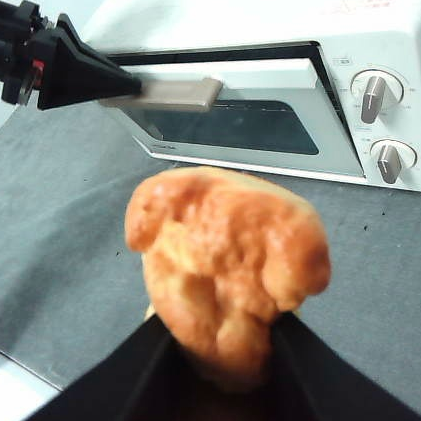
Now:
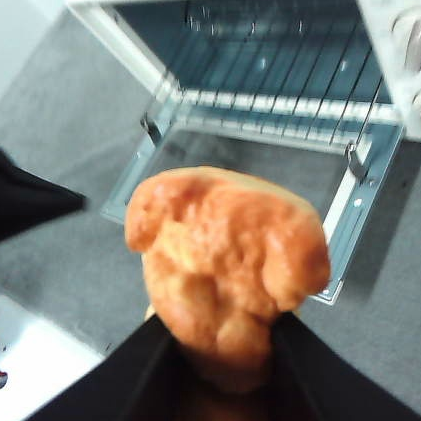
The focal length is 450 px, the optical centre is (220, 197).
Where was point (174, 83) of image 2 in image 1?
[158, 135]
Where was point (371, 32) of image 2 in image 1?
[333, 88]
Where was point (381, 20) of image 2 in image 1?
[341, 77]
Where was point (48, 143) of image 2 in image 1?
[31, 190]
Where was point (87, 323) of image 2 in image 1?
[60, 364]
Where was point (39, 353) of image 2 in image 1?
[8, 396]
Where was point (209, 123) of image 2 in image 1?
hidden
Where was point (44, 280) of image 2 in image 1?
[18, 322]
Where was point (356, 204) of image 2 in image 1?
hidden
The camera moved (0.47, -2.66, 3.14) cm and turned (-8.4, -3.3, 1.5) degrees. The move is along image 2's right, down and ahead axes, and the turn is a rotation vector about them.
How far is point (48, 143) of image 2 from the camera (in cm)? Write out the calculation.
In image 1: (31, 190)
Lens distortion: small
Corrected for the turn = (31, 190) rotated by (8.4, 3.3, -1.5) degrees = (58, 129)
Parallax in y = 129 - 143 = -14 px
Pixels from centre = 129 - 197 = -68 px
Depth = (focal length × move down - pixels from centre × move ahead) / parallax = (450 × (-2.66) - (-68) × 3.14) / (-14) = (-1197 - (-213.52)) / (-14) = -983.48 / (-14) = 70.2 cm
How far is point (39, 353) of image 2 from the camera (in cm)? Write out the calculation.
In image 1: (8, 396)
Lens distortion: small
Corrected for the turn = (8, 396) rotated by (8.4, 3.3, -1.5) degrees = (53, 322)
Parallax in y = 322 - 353 = -31 px
Pixels from centre = 322 - 197 = 125 px
Depth = (focal length × move down - pixels from centre × move ahead) / parallax = (450 × (-2.66) - 125 × 3.14) / (-31) = (-1197 - 392.5) / (-31) = -1589.5 / (-31) = 51.3 cm
